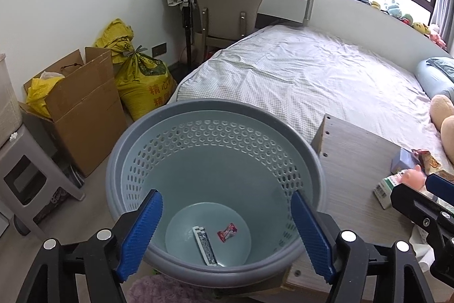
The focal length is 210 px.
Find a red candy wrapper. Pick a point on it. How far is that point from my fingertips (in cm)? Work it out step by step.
Where the fingertips would meet: pixel (226, 198), depth ≈ 13.1 cm
Red candy wrapper: pixel (227, 231), depth ≈ 41.4 cm
Forward = object depth - fingertip depth = 41.4 - 13.1 = 28.3 cm
Right of the fingertips ≈ 0.3 cm
Down from the fingertips ≈ 15.1 cm
Total distance = √(forward² + right² + down²) = √(28.3² + 0.3² + 15.1²) = 32.1 cm
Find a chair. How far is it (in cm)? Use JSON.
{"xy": [225, 7], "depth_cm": 107.4}
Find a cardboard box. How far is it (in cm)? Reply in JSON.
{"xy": [82, 104], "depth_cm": 73.7}
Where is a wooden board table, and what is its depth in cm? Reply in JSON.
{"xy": [352, 164], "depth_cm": 27.8}
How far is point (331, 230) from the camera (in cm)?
7.6
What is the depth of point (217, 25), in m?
1.20
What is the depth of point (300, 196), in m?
0.10
